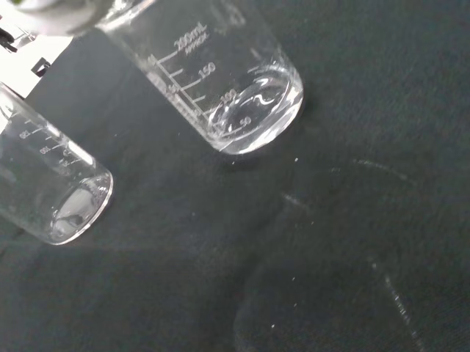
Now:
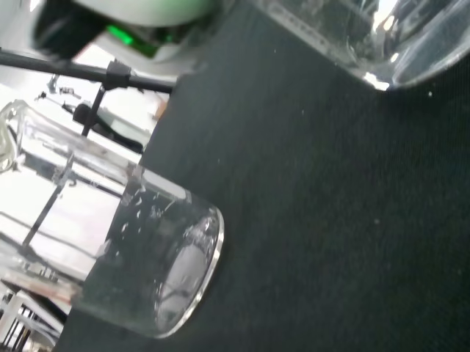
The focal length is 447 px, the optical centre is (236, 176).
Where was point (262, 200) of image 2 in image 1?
[142, 178]
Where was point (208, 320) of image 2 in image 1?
[92, 240]
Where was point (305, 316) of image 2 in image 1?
[150, 248]
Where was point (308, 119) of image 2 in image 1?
[181, 139]
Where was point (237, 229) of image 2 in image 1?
[121, 191]
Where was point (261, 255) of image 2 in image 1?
[134, 212]
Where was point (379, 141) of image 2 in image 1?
[208, 174]
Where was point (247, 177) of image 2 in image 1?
[135, 157]
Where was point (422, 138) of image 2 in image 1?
[224, 182]
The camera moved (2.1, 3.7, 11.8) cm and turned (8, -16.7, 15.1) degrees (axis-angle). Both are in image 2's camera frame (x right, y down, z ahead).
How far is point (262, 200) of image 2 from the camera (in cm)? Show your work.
Match in image 1: (142, 178)
Lens distortion: small
With the camera's turn undone = (142, 178) rotated by (-8, 16.7, -15.1) degrees = (284, 247)
Disparity in y = 247 - 200 = 47 px
Pixels from centre = 247 - 176 = 71 px
Depth = (focal length * move down - pixels from centre * move ahead) / disparity = (447 * 3.7 - 71 * 11.8) / 47 = (1653.9 - 837.8) / 47 = 816.1 / 47 = 17.4 cm
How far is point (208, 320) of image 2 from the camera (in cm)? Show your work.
Match in image 1: (92, 240)
Lens distortion: small
With the camera's turn undone = (92, 240) rotated by (-8, 16.7, -15.1) degrees = (253, 319)
Disparity in x = 253 - 208 = 45 px
Pixels from centre = 253 - 236 = 17 px
Depth = (focal length * move right - pixels from centre * move ahead) / disparity = (447 * 2.1 - 17 * 11.8) / 45 = (938.7 - 200.6) / 45 = 738.1 / 45 = 16.4 cm
